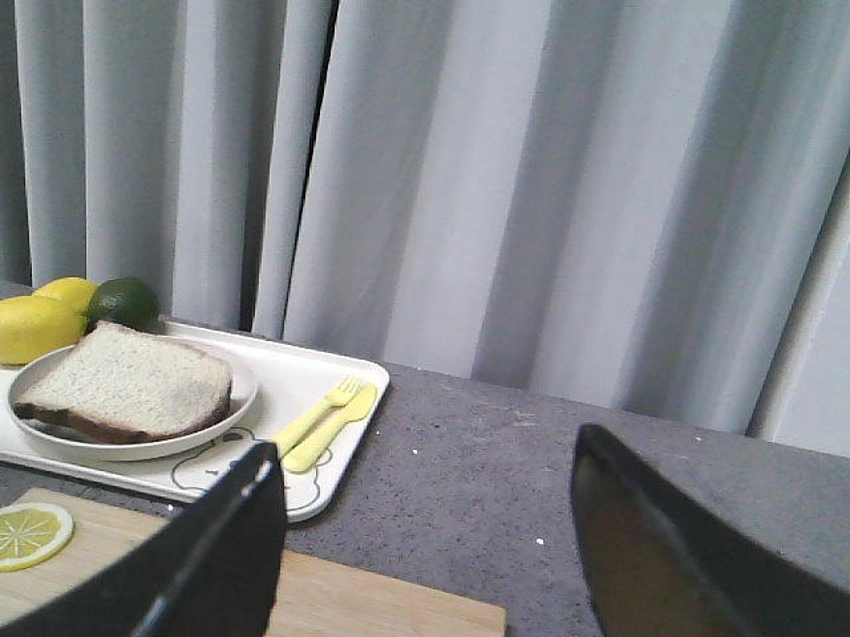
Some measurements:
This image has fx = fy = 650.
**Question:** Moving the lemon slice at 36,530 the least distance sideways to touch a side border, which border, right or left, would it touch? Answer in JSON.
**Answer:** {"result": "left"}

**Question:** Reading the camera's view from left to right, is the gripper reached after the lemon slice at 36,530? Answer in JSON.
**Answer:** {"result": "yes"}

